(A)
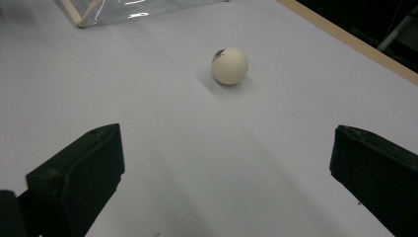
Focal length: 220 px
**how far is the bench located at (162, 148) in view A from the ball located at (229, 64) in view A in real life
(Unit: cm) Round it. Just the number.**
10

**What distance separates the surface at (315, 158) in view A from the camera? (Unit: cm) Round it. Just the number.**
20

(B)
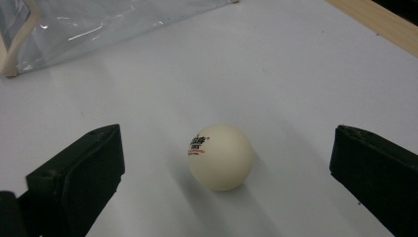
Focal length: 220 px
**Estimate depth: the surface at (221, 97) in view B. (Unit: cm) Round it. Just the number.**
18

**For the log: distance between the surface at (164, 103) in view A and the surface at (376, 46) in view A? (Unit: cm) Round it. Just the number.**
180

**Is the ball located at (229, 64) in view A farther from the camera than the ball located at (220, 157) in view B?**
yes

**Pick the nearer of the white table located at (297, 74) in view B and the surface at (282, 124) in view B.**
surface at (282, 124) in view B

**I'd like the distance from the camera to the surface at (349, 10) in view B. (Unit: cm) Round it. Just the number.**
28

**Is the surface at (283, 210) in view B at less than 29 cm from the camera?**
yes

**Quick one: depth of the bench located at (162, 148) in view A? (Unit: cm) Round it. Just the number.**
18

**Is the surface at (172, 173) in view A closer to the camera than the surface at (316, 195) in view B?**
no

